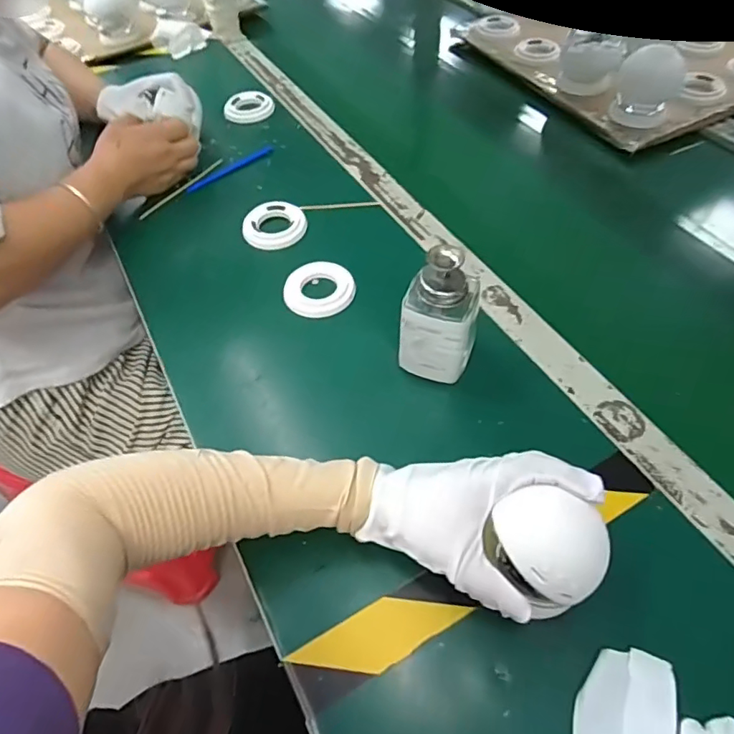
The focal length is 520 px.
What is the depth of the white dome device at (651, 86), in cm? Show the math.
Edges: (662, 42), (633, 129)
Physical span ≈ 11.6 cm
Span in the image = √((662 - 633)² + (129 - 42)²) = 92 px
Distance = focal length · physical span / span in the image = 520 · 11.6 / 92 = 65.6 cm
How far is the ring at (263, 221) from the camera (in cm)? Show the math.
Edges: (241, 226), (307, 226)
Physical span ≈ 7.8 cm
Span in the image = 307 - 241 = 66 px
Distance = focal length · physical span / span in the image = 520 · 7.8 / 66 = 61.5 cm
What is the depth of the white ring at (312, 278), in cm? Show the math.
Edges: (282, 290), (356, 290)
Physical span ≈ 7.6 cm
Span in the image = 356 - 282 = 74 px
Distance = focal length · physical span / span in the image = 520 · 7.6 / 74 = 53.4 cm
